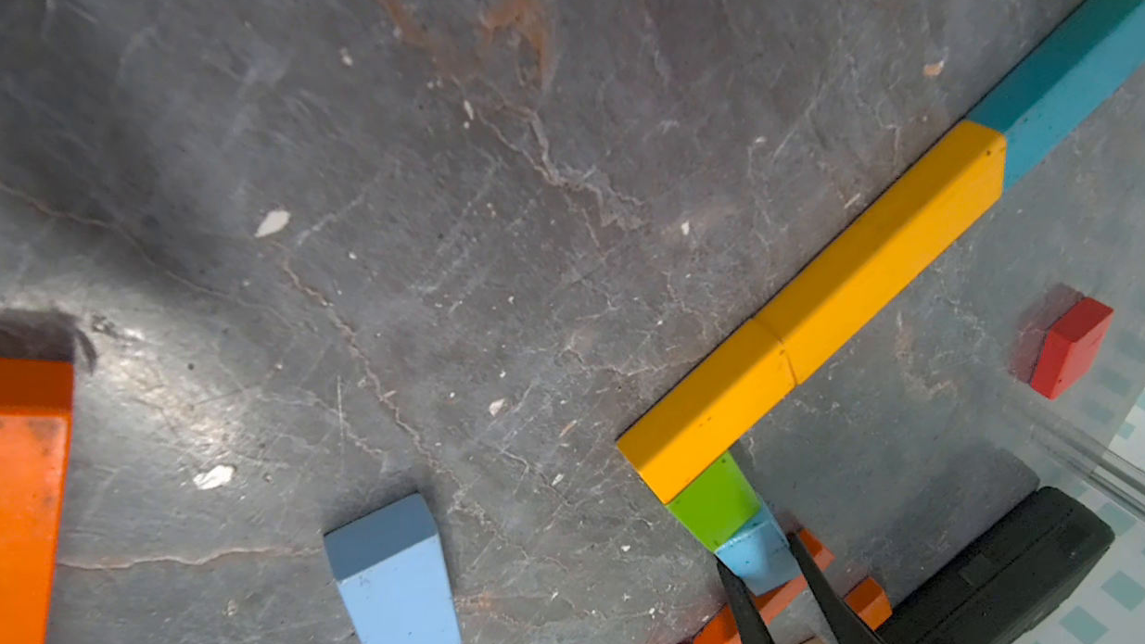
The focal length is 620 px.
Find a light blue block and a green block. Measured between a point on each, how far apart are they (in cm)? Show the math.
Light blue block: pixel (1122, 23), depth ≈ 18.9 cm
Green block: pixel (714, 506), depth ≈ 23.9 cm
Difference in the image plane ≈ 18.5 cm
Depth difference = 23.9 - 18.9 = 5.0 cm
Straight-line distance = √(difference in the image plane² + depth difference²) = √(18.5² + 5.0²) = 19.2 cm
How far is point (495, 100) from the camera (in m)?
0.12
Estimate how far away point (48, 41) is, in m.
0.09
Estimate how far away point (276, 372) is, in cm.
13.3
